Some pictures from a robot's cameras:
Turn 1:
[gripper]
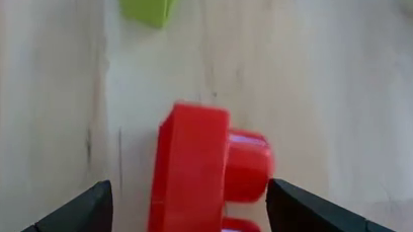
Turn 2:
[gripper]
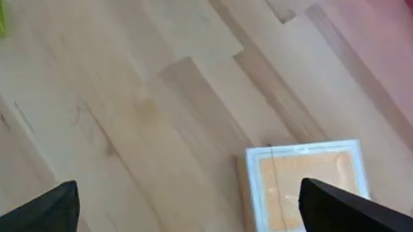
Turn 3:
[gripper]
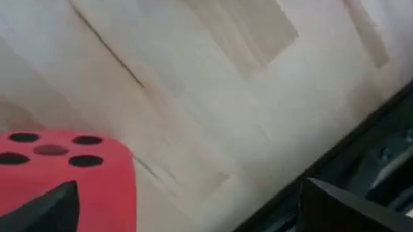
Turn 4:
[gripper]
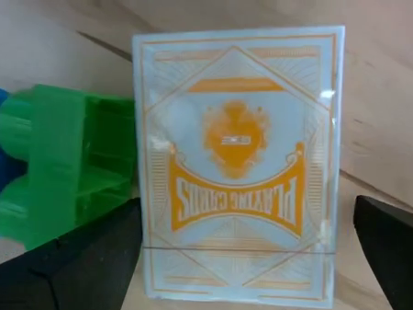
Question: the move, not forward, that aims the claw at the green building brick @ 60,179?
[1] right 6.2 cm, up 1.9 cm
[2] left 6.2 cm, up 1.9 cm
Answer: [2]

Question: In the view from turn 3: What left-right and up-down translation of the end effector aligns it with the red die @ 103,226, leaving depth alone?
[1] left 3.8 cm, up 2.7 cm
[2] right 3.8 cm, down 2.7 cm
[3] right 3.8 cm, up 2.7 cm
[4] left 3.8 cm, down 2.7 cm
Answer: [4]

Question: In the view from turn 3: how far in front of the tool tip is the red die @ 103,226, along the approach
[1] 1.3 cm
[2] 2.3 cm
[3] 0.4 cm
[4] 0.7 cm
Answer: [2]

